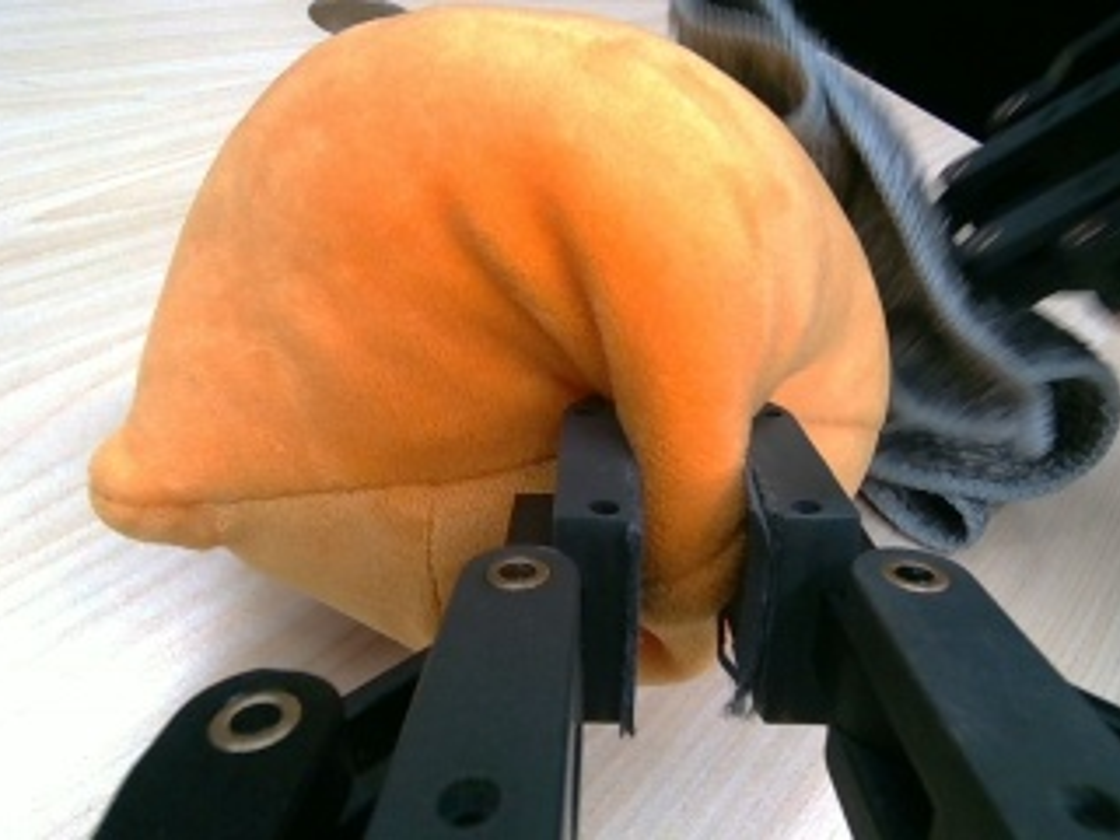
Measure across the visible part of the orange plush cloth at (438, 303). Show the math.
Actual size ≈ 10.7 cm
Opposite edges: (195, 209), (864, 469)
Size in pixels = √((864 − 195)² + (469 − 209)²) = 718 px
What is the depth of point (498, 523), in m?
0.099
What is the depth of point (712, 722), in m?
0.165
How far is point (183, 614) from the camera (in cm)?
15.3
